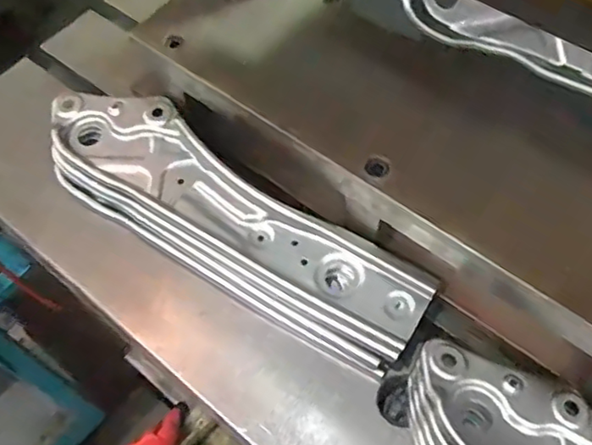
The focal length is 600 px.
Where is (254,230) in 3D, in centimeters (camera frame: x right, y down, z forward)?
(-4.0, 0.8, 57.9)

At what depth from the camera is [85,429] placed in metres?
1.47

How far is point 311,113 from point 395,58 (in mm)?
99

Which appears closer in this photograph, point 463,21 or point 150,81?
point 463,21

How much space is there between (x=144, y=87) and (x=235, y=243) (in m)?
0.27

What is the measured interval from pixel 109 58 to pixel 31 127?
0.15 metres

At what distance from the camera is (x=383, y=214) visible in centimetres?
56.6

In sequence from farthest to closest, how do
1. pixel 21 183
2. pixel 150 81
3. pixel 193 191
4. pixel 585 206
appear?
pixel 21 183, pixel 150 81, pixel 193 191, pixel 585 206

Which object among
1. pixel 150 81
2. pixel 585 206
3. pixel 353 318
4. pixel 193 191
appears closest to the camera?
pixel 585 206

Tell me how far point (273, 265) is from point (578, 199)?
0.881 ft

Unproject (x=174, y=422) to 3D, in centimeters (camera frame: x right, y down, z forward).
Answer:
(-13.1, 21.5, 64.9)

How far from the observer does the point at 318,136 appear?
2.003 ft

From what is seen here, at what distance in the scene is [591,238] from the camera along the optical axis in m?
0.48

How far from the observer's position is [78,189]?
666 mm

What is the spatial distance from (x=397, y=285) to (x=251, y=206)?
15.8cm

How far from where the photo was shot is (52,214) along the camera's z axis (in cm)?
97.3

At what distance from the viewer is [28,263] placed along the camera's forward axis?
101.4 centimetres

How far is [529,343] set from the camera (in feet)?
1.75

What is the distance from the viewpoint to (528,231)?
51.0 cm

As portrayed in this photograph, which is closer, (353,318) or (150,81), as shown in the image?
(353,318)

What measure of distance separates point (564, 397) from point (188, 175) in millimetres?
393

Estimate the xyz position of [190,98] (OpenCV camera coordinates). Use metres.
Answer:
(-0.111, -0.130, 0.633)

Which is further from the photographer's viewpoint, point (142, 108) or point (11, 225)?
point (11, 225)
